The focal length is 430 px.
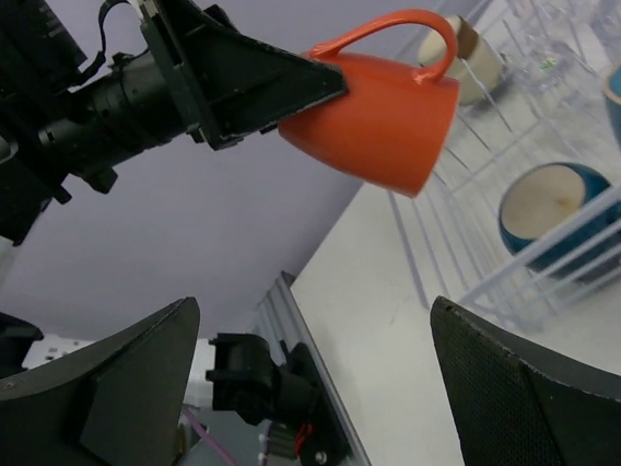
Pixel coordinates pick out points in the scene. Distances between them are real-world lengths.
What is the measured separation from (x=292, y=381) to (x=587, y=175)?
14.87 inches

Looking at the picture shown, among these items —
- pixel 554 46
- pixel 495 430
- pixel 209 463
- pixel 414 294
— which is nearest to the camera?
pixel 495 430

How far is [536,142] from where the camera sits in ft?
1.495

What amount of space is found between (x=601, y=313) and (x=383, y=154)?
21.8 cm

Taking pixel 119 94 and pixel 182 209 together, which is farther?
pixel 182 209

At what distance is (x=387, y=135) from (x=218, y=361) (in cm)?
33.2

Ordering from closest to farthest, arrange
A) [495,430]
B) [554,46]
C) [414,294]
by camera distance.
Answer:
[495,430], [554,46], [414,294]

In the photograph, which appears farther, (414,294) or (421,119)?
(414,294)

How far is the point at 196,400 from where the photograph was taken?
1.490ft

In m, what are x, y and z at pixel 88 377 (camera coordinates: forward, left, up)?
(0.080, 0.042, -0.027)

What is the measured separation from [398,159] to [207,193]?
1.619 feet

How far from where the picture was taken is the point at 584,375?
7.7cm

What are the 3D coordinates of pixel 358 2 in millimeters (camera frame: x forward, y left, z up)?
(640, -70, 338)

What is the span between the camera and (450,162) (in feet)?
1.831

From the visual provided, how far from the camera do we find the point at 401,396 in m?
0.440

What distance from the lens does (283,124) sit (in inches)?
10.71

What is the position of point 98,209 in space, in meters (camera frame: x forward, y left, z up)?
(0.664, 0.325, 0.036)

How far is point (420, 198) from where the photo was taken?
57.4 centimetres

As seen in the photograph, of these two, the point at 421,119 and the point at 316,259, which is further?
the point at 316,259

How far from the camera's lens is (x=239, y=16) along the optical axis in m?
0.606

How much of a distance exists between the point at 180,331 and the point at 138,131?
19.5 centimetres

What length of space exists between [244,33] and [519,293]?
0.496 meters

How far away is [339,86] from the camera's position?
0.803 ft
